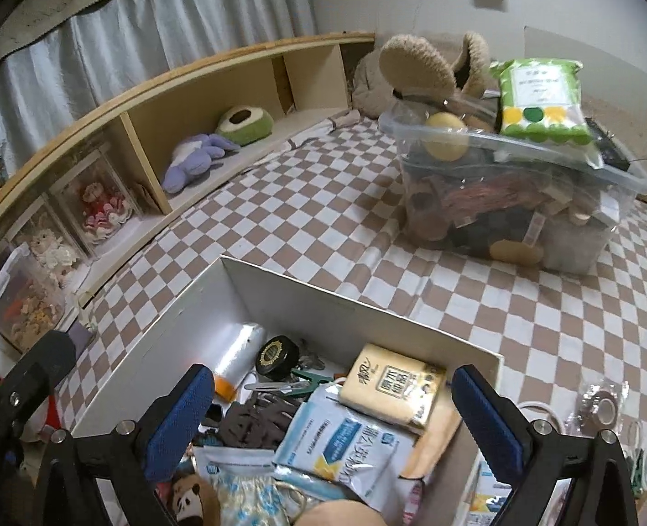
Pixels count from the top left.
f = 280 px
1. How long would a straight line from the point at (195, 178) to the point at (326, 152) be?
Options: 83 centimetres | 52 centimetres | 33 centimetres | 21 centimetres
33 centimetres
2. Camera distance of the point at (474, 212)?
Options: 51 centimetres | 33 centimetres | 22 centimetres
33 centimetres
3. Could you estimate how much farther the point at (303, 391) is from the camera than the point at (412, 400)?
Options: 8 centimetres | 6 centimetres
6 centimetres
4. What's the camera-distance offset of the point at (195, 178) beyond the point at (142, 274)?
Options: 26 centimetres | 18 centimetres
18 centimetres
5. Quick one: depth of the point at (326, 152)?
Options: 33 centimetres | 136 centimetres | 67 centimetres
67 centimetres
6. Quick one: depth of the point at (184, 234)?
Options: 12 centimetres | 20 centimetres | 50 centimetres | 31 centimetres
50 centimetres
